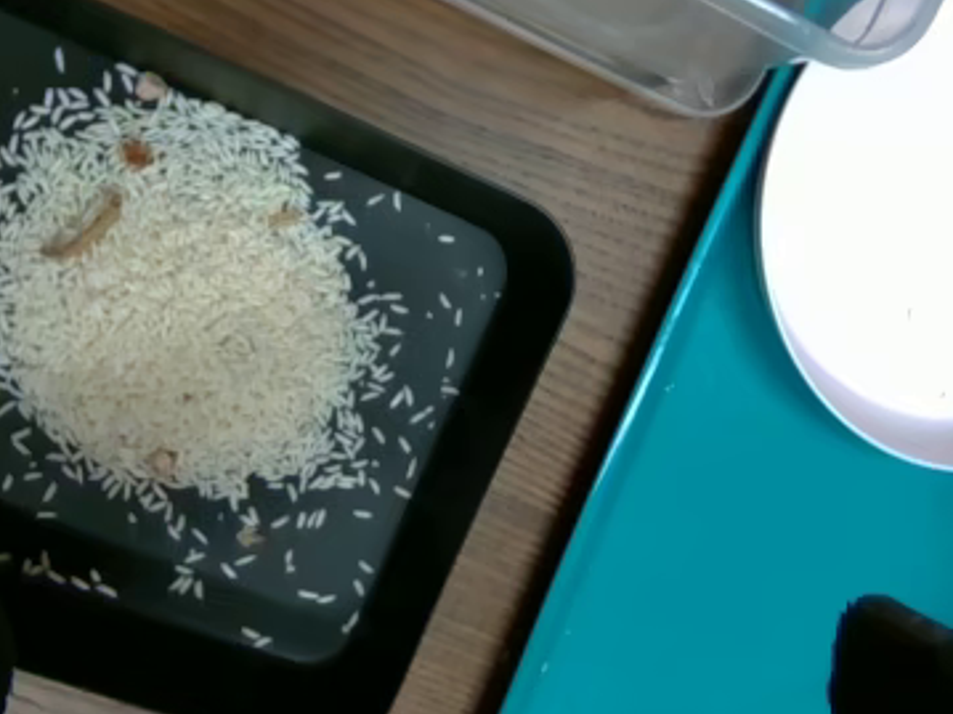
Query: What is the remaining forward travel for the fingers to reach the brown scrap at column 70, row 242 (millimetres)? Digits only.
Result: 181
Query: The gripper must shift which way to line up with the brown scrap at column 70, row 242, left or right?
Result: left
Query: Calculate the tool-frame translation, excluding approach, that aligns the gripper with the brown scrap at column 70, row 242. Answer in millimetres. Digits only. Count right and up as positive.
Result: [-110, -23]
